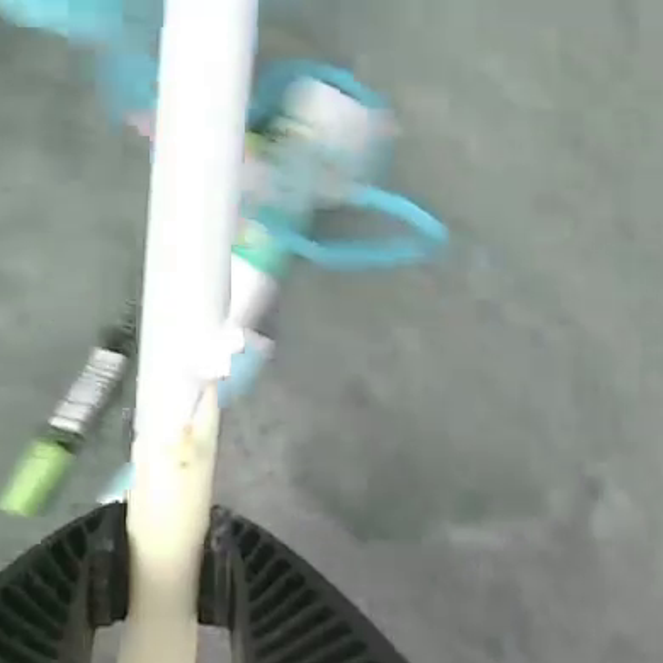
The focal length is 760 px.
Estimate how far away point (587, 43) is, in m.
0.262
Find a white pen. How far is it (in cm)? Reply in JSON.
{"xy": [189, 257], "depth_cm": 11.7}
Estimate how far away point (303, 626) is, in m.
0.103
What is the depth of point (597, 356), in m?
0.270
